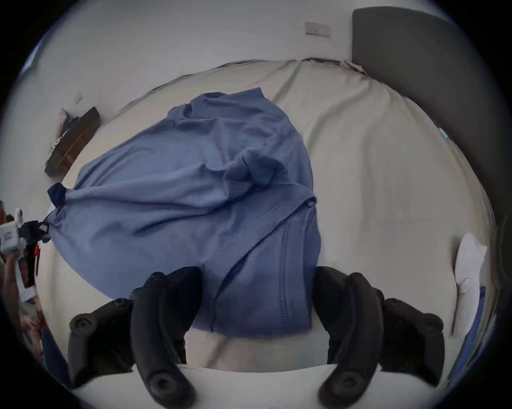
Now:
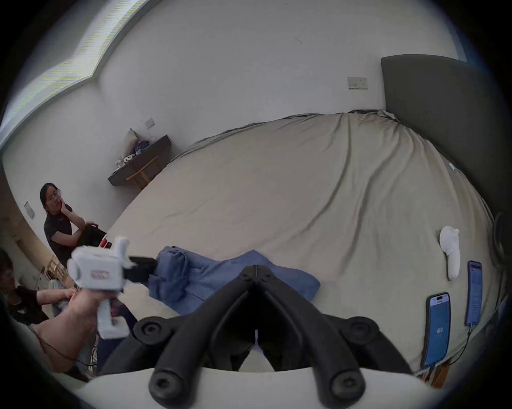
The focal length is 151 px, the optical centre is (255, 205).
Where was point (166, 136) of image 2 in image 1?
[94, 109]
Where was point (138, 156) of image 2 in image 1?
[64, 137]
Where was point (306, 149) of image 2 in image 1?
[222, 88]
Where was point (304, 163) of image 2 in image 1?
hidden
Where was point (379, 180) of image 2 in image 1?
[341, 122]
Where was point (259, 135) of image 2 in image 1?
[180, 86]
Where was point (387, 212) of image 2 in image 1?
[362, 189]
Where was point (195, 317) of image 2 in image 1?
on the gripper
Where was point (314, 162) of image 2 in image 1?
hidden
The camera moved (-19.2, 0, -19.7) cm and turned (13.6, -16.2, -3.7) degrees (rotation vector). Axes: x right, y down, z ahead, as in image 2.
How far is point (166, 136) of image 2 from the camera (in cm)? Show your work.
In image 1: (94, 109)
Lens distortion: too large to triangulate
Depth ≈ 151.9 cm
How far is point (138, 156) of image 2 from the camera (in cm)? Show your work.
In image 1: (64, 137)
Lens distortion: too large to triangulate
Depth ≈ 119.1 cm
